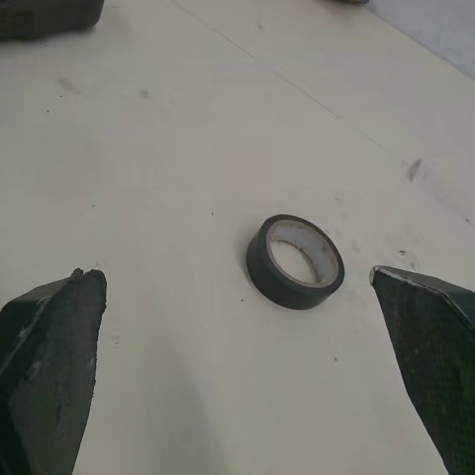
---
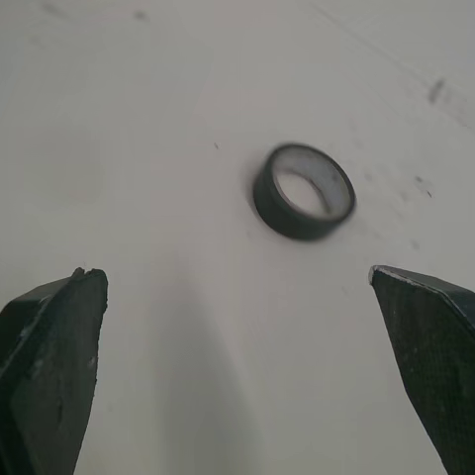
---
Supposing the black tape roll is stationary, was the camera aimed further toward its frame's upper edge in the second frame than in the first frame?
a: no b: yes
a

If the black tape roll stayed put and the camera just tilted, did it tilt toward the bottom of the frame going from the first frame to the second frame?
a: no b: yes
b

